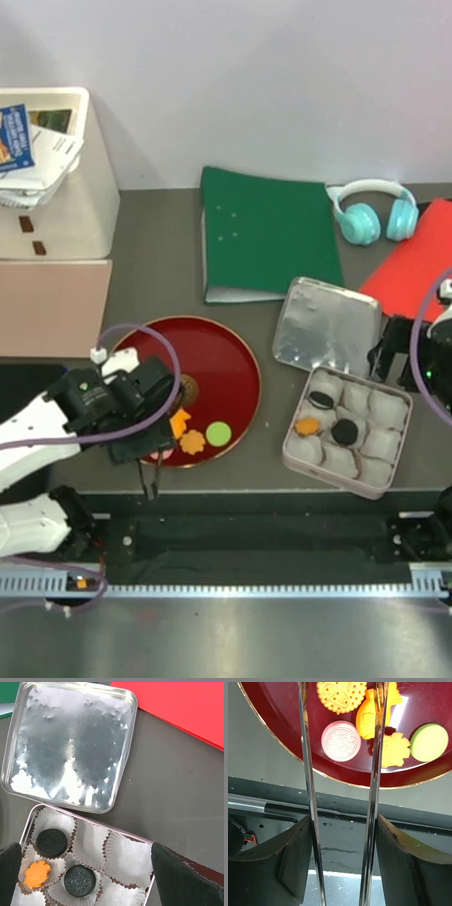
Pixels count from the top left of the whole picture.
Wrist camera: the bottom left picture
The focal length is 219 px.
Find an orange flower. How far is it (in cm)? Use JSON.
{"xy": [37, 873], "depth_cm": 32.2}
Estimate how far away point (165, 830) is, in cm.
30.4
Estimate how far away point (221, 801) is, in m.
0.29
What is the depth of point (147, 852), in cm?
29.1
